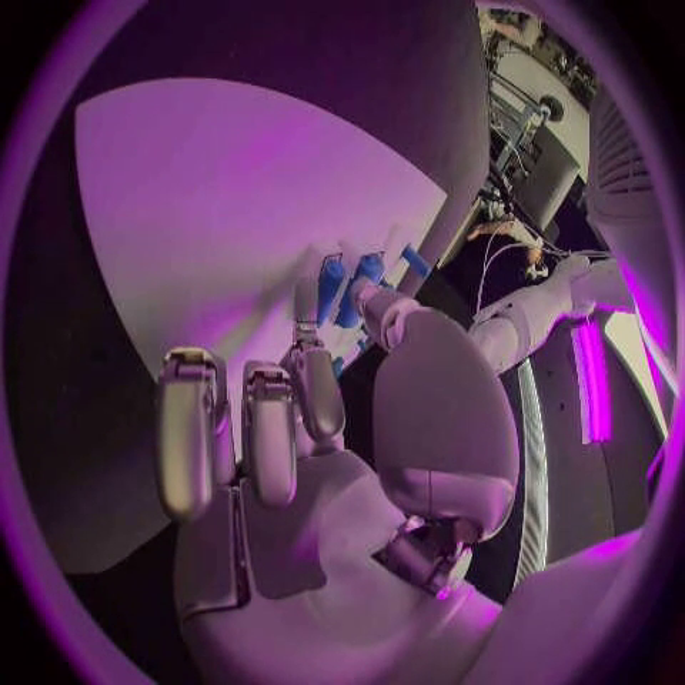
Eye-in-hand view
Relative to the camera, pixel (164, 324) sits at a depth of 7 cm.
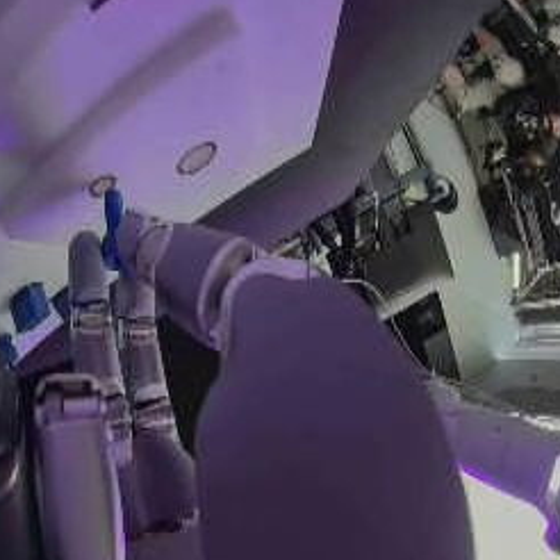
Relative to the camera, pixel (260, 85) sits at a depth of 14 cm.
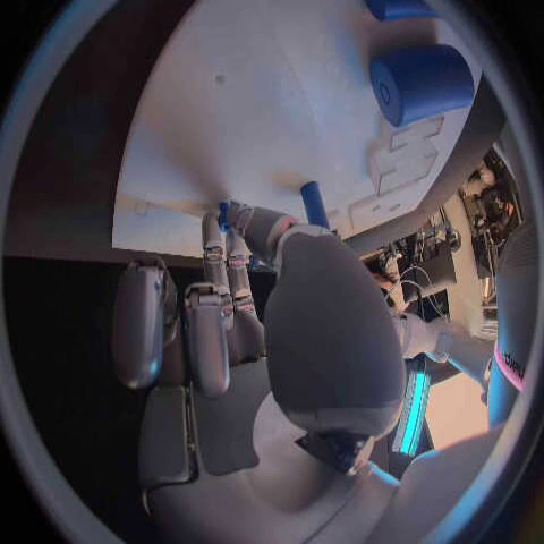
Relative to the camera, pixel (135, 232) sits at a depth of 13 cm.
